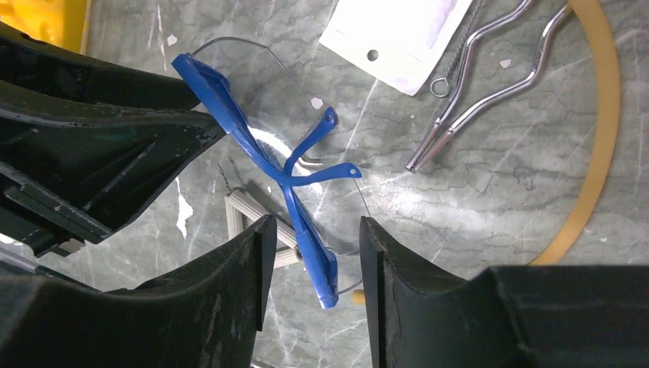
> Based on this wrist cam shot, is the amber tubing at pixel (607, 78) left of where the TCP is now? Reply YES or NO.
NO
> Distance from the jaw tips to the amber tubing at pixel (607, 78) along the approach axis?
0.040 m ahead.
